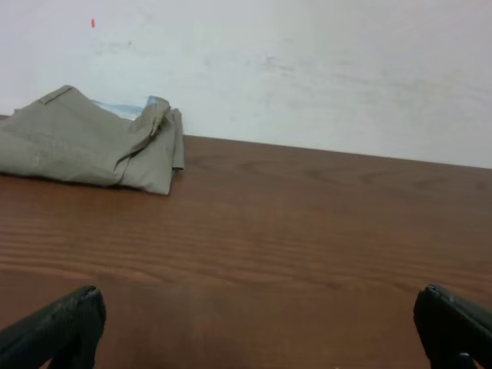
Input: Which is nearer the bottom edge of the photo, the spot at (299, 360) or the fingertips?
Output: The spot at (299, 360)
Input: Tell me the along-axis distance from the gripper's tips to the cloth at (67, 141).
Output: Approximately 32.3 cm
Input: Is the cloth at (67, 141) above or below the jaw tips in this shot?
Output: Above
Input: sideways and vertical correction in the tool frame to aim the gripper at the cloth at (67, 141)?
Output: 24.2 cm left and 6.1 cm down
